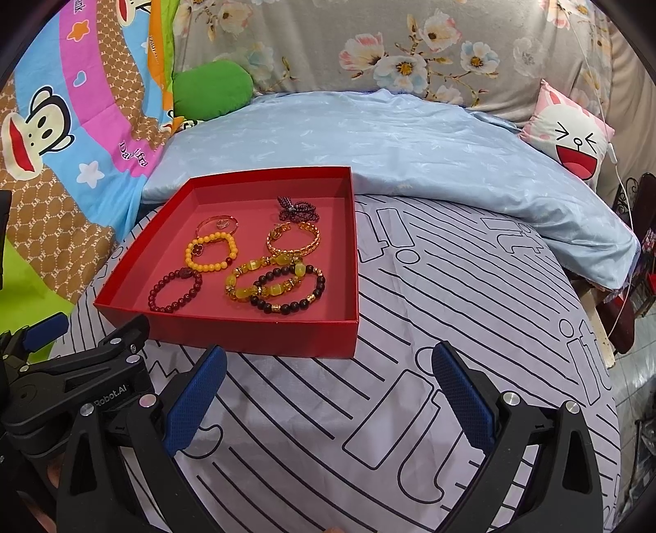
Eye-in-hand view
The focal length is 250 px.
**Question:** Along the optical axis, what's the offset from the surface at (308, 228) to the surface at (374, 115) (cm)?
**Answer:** around 33.0 cm

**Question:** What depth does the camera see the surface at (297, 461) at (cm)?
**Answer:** around 13.1 cm

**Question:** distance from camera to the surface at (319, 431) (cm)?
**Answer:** around 14.6 cm

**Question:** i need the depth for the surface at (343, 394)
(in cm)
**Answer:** around 16.4 cm

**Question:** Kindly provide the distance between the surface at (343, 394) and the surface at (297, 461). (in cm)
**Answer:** around 5.8 cm

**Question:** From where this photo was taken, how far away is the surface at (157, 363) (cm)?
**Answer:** around 17.6 cm

